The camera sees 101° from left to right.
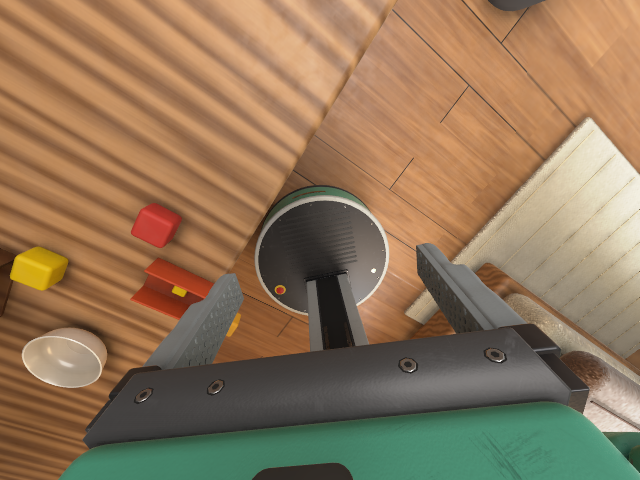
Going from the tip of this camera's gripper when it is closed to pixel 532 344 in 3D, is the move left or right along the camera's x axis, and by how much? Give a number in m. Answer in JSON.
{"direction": "right", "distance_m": 0.059}

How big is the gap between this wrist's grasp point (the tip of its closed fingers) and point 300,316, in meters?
1.460

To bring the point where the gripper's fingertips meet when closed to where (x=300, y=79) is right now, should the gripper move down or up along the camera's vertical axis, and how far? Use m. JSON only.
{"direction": "up", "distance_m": 0.288}

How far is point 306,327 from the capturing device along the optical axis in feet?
5.216

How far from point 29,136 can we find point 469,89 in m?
1.415

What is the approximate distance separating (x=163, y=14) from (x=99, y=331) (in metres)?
0.649

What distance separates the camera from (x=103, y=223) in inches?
19.96

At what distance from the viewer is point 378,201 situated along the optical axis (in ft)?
4.289

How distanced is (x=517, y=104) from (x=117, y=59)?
1.463m

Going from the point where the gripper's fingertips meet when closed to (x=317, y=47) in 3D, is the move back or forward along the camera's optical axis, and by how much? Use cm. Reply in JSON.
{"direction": "forward", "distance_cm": 25.8}

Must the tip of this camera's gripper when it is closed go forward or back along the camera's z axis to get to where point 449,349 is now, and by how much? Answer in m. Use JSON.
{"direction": "back", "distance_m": 0.096}

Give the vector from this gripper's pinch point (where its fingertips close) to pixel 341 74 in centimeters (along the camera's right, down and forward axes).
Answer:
(3.3, -29.7, 27.5)

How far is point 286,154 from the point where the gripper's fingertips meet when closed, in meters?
0.371

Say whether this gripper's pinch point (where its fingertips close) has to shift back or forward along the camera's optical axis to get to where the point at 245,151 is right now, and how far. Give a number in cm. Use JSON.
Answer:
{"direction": "forward", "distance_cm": 31.2}

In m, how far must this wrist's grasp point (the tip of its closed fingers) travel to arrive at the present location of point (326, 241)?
0.912

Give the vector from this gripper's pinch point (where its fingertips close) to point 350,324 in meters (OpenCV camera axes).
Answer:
(0.095, 0.252, 0.682)

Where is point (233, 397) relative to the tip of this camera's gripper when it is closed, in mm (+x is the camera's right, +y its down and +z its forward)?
(-25, 19, -98)

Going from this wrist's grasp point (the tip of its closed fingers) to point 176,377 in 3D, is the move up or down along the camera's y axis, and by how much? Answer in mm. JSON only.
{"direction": "down", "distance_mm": 19}

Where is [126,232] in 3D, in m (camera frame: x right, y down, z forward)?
(-0.382, -0.015, 0.518)

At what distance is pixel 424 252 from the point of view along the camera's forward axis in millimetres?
144
